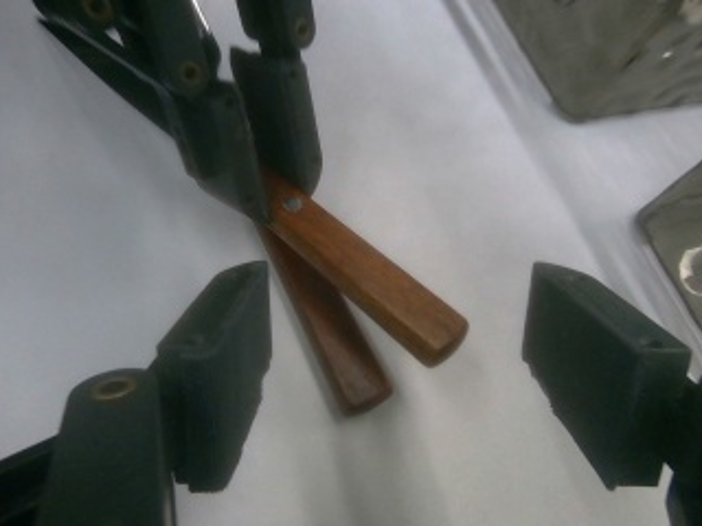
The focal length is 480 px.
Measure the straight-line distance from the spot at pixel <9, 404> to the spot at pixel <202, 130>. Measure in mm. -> Approximately 91 millimeters
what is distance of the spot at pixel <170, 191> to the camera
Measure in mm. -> Approximately 165 millimeters
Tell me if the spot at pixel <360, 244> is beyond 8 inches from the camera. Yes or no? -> No
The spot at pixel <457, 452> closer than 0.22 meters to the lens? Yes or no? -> Yes
